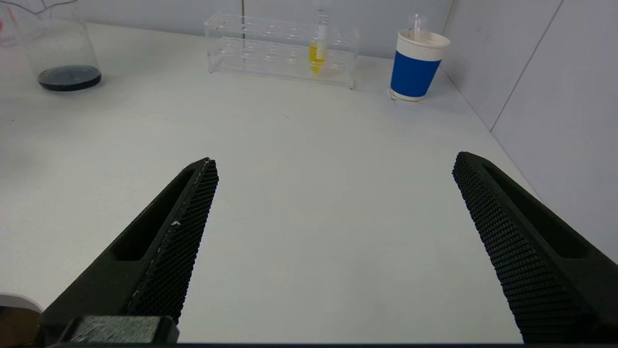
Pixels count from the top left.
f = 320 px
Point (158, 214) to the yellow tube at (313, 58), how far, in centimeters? 45.5 centimeters
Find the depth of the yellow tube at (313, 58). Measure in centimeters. 49.9 centimeters
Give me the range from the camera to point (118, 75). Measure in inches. 18.3 inches
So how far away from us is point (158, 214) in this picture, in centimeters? 9.5 centimeters
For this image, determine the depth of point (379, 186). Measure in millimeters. 332 millimeters
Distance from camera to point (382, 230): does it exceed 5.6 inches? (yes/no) Yes
